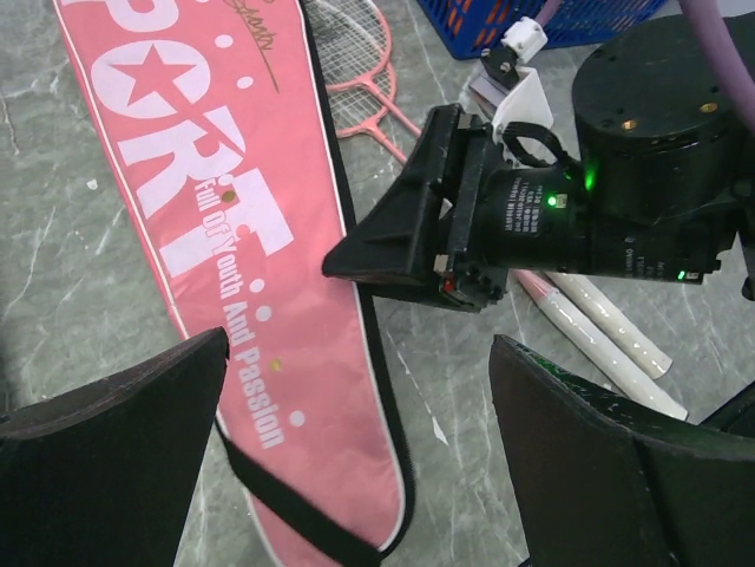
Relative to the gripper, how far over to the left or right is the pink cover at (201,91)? Close to 6.3 inches to the left.
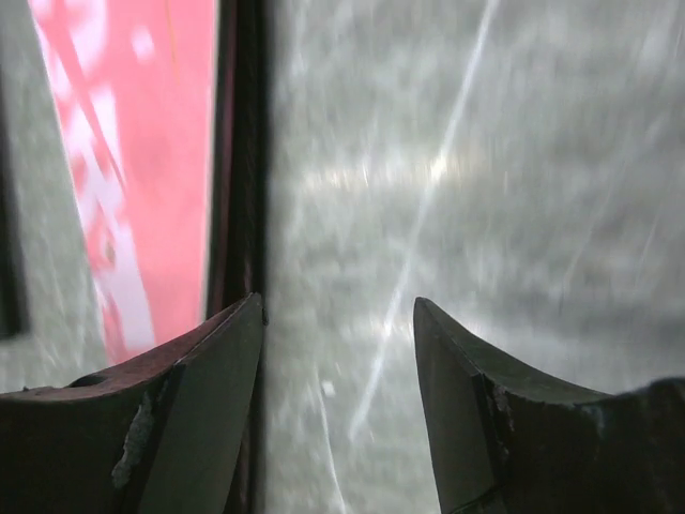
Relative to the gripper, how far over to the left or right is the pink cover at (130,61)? Close to 5.3 inches to the left.
